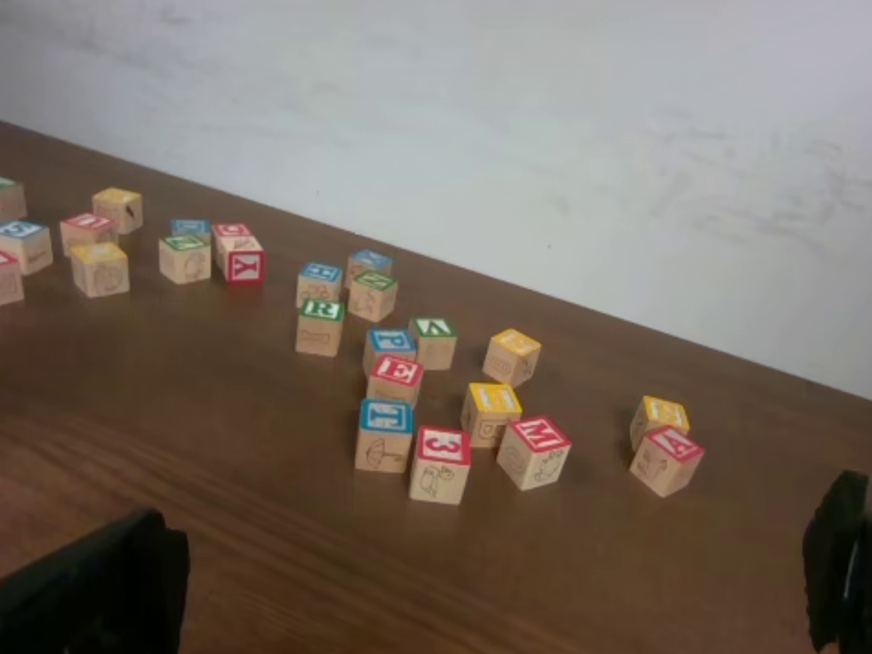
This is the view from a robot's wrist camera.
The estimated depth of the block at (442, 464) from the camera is 0.327 m.
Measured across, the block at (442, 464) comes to 0.030 m.
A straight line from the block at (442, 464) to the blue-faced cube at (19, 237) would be 0.374 m long.
